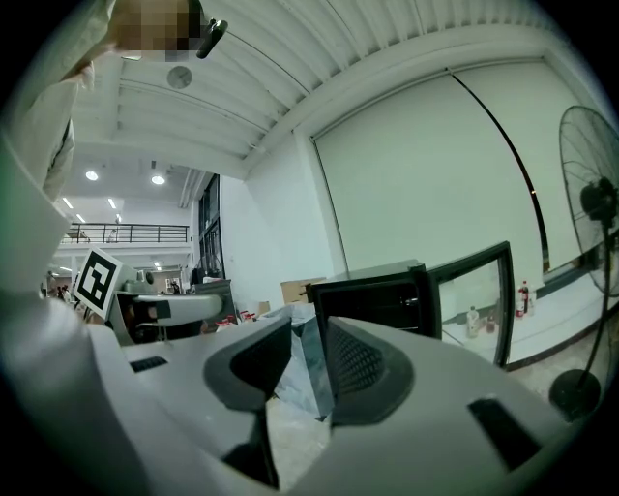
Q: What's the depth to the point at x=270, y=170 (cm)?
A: approx. 173.0 centimetres
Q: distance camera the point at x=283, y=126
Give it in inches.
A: approx. 58.4 inches
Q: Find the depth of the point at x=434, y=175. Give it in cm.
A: approx. 84.4 centimetres
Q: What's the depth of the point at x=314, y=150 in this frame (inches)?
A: approx. 59.1 inches
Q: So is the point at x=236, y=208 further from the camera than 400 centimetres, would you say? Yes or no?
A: no
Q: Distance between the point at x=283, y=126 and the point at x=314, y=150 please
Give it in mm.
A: approx. 520 millimetres
